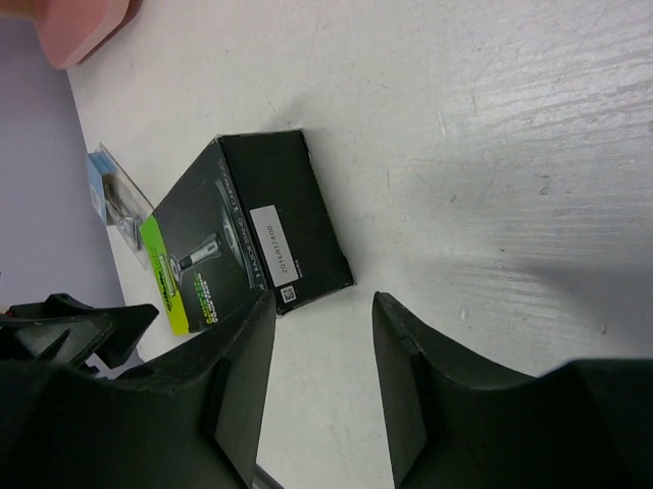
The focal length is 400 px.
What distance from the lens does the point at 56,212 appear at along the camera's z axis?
2.123ft

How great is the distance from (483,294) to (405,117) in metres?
0.08

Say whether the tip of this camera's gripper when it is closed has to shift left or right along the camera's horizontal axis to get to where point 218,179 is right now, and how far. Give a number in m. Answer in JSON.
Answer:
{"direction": "left", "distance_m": 0.051}

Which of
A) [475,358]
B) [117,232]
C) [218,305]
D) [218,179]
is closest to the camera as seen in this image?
[475,358]

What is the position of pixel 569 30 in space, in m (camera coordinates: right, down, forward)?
(0.076, -0.066, 0.123)

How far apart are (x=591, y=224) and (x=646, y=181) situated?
2.0 centimetres

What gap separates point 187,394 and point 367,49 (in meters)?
0.17

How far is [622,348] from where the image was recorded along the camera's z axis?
133 millimetres

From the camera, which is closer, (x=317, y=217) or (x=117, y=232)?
(x=317, y=217)

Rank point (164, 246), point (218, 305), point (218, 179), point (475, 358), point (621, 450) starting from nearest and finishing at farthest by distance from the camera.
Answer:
point (621, 450) → point (475, 358) → point (218, 179) → point (218, 305) → point (164, 246)

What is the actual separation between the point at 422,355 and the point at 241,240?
0.14 m

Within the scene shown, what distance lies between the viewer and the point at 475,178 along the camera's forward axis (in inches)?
6.23

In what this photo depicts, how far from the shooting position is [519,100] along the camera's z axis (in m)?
0.14

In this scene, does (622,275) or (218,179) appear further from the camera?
(218,179)

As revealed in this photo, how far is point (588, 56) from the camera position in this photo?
0.399ft

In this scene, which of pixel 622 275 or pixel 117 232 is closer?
pixel 622 275

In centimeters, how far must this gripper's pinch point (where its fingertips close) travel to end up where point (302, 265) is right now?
5.9

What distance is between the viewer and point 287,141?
222 millimetres

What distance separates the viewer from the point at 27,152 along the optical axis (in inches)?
24.34

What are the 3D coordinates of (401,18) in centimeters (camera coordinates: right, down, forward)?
(3.2, -9.4, 16.6)

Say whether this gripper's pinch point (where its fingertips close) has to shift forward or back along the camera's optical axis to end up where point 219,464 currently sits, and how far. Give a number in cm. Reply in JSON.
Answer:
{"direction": "back", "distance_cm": 7.3}

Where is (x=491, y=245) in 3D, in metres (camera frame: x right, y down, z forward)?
(0.067, 0.001, 0.160)

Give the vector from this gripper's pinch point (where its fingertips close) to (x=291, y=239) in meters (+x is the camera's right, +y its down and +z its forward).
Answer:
(-0.014, -0.020, 0.058)

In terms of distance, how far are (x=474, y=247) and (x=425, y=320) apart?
0.158 ft

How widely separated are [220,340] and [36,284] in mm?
699

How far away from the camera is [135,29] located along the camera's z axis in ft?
1.24

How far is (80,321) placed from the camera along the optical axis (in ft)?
1.05
